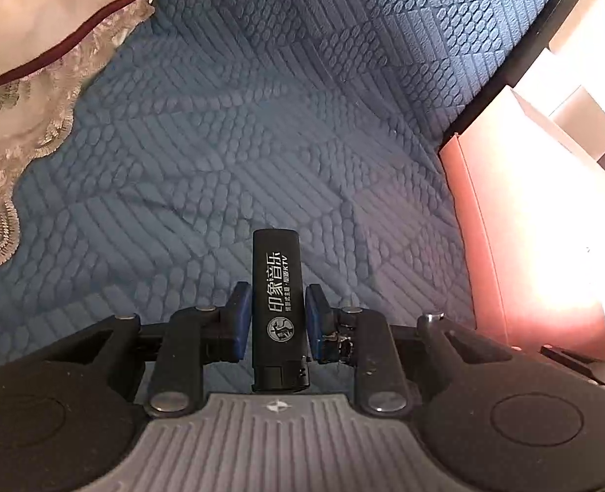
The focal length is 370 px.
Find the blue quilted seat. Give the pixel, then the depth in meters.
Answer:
(231, 134), 0.268 meters

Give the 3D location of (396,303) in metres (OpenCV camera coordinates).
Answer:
(0.068, 0.042, 0.259)

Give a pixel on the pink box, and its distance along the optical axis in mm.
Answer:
[526, 242], 268 mm

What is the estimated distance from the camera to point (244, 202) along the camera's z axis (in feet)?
0.79

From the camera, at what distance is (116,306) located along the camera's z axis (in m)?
0.17

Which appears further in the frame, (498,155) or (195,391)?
(498,155)

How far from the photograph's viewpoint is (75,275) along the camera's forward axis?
0.17m

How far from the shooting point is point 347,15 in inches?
12.05

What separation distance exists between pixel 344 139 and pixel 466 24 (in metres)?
0.18

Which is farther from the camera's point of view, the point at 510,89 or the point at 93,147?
the point at 510,89

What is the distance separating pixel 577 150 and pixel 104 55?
54.8cm

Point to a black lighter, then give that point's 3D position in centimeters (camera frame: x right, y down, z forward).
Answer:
[279, 306], at (-0.9, 2.4, 14.4)

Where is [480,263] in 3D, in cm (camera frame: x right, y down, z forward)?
(16.4, 1.9, 31.3)

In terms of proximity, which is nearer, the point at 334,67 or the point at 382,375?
the point at 382,375

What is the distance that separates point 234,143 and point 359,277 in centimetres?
13.4

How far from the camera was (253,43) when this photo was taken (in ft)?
1.08

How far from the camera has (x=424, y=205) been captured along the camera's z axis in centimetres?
33.4

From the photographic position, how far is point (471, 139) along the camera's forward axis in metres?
0.36

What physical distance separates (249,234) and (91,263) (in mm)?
100

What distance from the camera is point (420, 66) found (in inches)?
13.44
